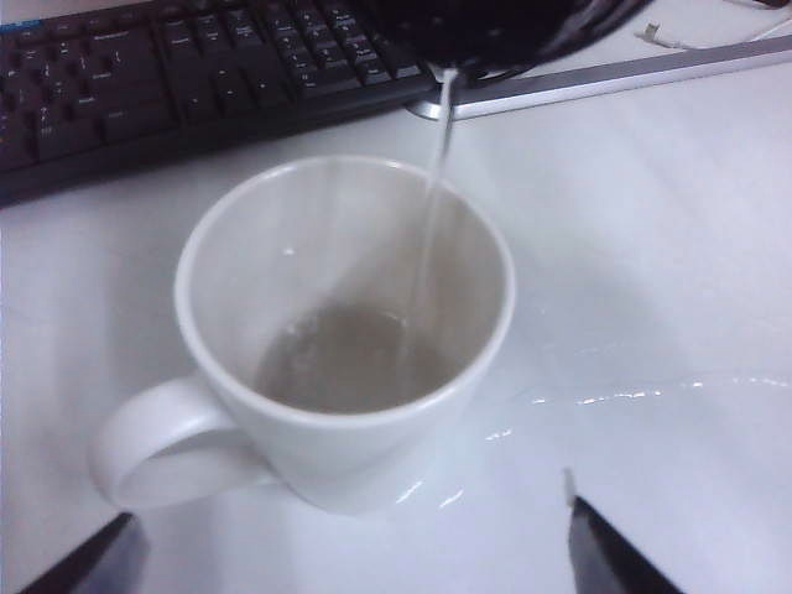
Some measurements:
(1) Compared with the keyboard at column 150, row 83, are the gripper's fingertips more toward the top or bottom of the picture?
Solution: bottom
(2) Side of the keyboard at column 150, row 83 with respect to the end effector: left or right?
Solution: left
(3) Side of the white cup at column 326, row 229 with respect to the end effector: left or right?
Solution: left
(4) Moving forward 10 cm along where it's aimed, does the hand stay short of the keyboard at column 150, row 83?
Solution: yes
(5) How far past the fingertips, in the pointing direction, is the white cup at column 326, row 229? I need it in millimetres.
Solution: ~103 mm
